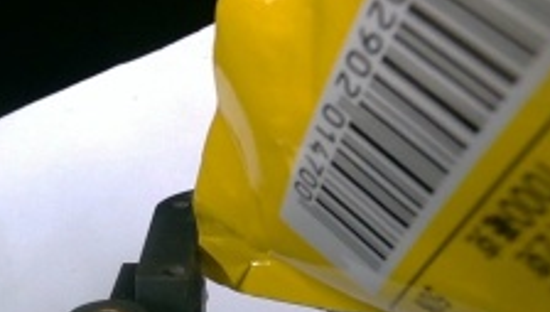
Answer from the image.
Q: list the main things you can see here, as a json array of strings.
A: ["yellow package", "white barcode label", "dark gripper part", "white surface"]
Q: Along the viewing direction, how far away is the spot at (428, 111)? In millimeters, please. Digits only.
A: 54
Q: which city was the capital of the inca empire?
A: cusco, in what is now peru, was the inca capital.
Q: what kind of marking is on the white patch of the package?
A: a black striped barcode with digits
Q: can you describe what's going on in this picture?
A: a shiny yellow package is seen close up, tilted, with a printed label on its right side. a dark gripper part pokes in from the bottom left. behind them is a plain white surface, with a black area in the top left corner.
